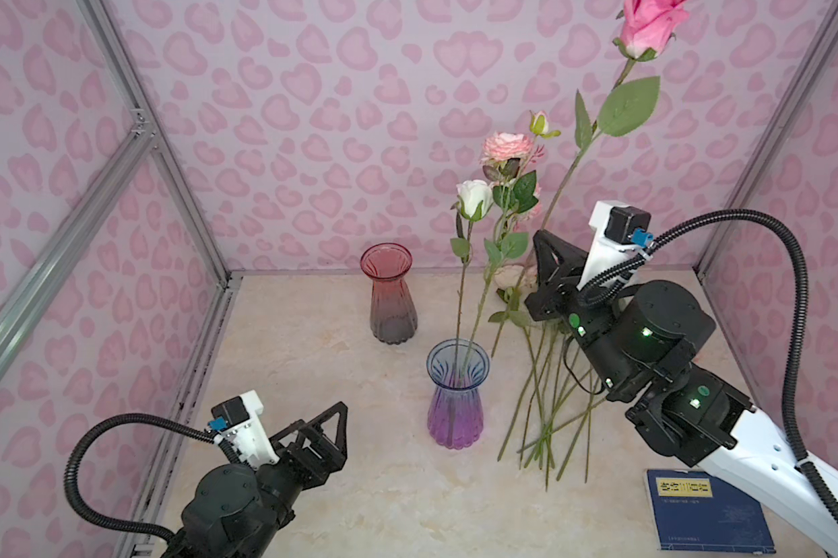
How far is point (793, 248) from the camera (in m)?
0.458
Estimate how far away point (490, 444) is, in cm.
94.8
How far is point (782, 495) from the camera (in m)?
0.432
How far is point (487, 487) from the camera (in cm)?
89.7
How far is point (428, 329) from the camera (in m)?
1.110
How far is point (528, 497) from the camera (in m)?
0.882
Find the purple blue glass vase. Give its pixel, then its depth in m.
(456, 367), 0.853 m
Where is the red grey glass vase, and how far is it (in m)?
(388, 264), 0.995 m
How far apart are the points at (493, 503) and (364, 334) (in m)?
0.456
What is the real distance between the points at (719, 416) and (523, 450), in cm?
50.6
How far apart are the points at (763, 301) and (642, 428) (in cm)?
78.4
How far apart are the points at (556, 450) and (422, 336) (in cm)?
37.1
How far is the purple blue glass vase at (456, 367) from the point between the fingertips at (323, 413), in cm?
25.7
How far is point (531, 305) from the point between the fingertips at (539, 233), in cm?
9.9
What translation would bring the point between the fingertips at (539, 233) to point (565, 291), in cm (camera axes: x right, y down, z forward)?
1.2, 7.2, -7.6
